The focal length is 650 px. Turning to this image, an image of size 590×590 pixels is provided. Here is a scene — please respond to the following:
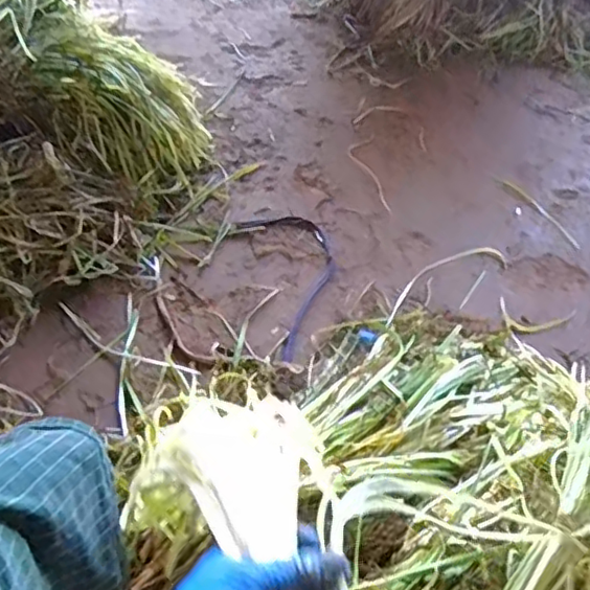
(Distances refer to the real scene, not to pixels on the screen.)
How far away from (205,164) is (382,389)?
2.284ft

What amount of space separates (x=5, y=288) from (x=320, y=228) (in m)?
0.545

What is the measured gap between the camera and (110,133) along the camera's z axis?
1122 mm

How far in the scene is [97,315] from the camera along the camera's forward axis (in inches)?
39.92

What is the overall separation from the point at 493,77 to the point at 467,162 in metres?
0.342

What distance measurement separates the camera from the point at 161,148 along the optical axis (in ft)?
3.934

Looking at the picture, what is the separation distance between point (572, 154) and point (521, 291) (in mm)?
446

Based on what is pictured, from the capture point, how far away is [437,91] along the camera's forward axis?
1.512 metres

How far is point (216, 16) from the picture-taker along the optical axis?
174.6 centimetres

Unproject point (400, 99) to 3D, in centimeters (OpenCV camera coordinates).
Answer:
(24.2, -44.9, 147.8)

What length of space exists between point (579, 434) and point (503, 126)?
922mm

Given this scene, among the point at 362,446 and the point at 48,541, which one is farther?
the point at 362,446

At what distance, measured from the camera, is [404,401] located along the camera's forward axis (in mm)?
743

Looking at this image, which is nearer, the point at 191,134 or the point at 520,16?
the point at 191,134

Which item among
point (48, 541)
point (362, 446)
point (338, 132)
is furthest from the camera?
point (338, 132)

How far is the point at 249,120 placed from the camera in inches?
55.23

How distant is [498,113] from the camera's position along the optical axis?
1455mm

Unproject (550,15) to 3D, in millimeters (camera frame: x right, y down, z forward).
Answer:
(641, -701, 1601)

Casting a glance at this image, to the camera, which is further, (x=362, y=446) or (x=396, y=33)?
(x=396, y=33)

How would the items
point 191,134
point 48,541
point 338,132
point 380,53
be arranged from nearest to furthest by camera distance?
point 48,541, point 191,134, point 338,132, point 380,53

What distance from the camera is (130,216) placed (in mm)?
1107

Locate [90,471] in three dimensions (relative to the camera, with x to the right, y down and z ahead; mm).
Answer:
(-146, 126, 470)

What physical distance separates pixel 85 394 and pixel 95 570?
458mm
